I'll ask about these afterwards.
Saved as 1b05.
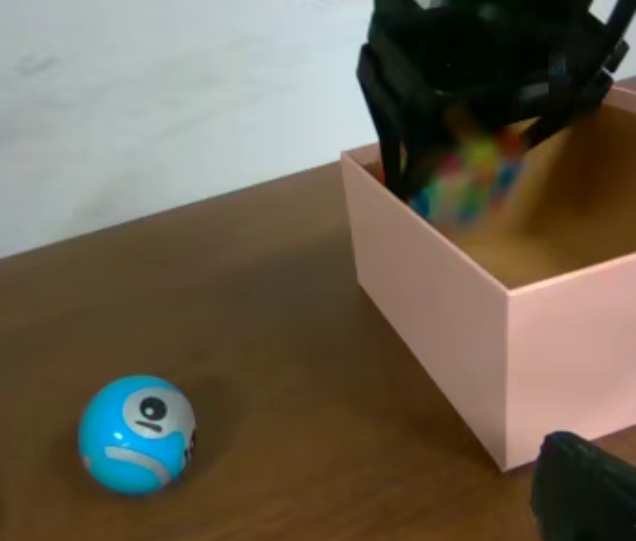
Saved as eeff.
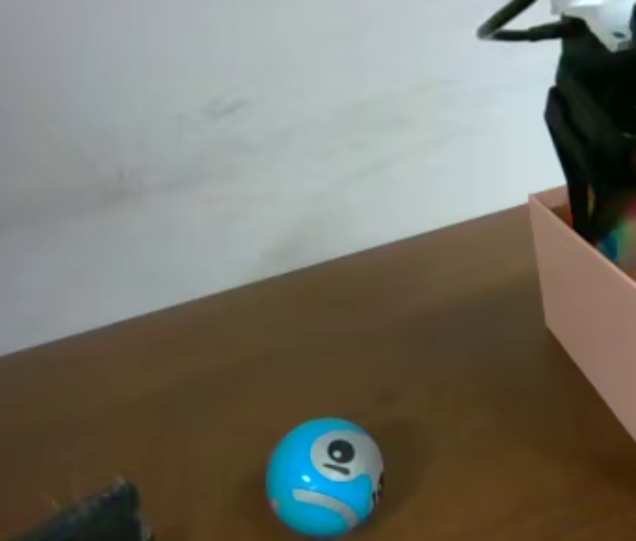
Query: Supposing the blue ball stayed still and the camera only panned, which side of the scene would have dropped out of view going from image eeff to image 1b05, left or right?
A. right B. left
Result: B. left
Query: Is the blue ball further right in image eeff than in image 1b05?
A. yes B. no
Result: A. yes
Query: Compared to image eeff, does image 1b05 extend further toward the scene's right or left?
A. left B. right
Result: B. right
